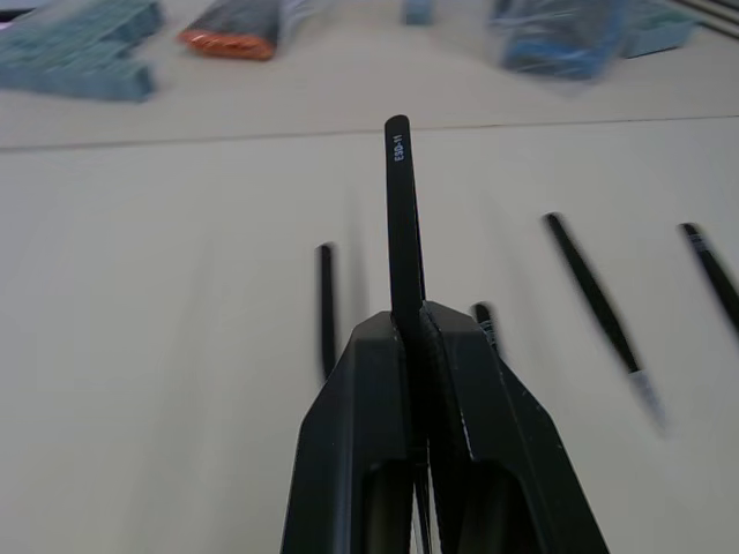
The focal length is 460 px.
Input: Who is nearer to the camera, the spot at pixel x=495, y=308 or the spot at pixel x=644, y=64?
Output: spot at pixel x=495, y=308
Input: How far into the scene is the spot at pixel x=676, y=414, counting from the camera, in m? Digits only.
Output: 0.149
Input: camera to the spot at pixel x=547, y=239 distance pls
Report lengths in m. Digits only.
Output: 0.206
